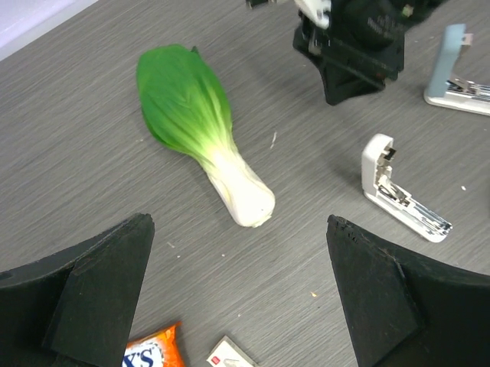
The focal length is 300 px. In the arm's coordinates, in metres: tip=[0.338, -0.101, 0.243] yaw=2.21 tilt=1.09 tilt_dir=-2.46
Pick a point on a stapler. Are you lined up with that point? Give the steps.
Stapler: pixel (448, 91)
Where the gripper would land, going straight down: (256, 238)
Error right in the image ≈ 0.234 m
Error up in the image ≈ 0.172 m
Image right, in the arm's axes = (cos(yaw), sin(yaw)) = (cos(2.21), sin(2.21)) = (-0.597, 0.803)
Image up, in the arm's axes = (-sin(yaw), cos(yaw)) = (-0.803, -0.597)
Move = error right × image right + error up × image up = 0.234 × (-0.597, 0.803) + 0.172 × (-0.803, -0.597) = (-0.278, 0.085) m
Target = tip + move = (0.338, -0.101) + (-0.278, 0.085) = (0.060, -0.016) m
Length of the move = √((-0.278)² + 0.085²) = 0.291 m
Lined up (within 0.02 m)? 0.291 ≥ 0.02, so no
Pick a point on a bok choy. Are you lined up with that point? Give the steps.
Bok choy: pixel (186, 108)
Where the gripper would land, going straight down: (256, 238)
Error right in the image ≈ -0.074 m
Error up in the image ≈ 0.141 m
Image right, in the arm's axes = (cos(yaw), sin(yaw)) = (cos(2.21), sin(2.21)) = (-0.597, 0.803)
Image up, in the arm's axes = (-sin(yaw), cos(yaw)) = (-0.803, -0.597)
Move = error right × image right + error up × image up = -0.074 × (-0.597, 0.803) + 0.141 × (-0.803, -0.597) = (-0.069, -0.144) m
Target = tip + move = (0.338, -0.101) + (-0.069, -0.144) = (0.269, -0.245) m
Length of the move = √((-0.069)² + (-0.144)²) = 0.160 m
Lined up (within 0.02 m)? 0.160 ≥ 0.02, so no
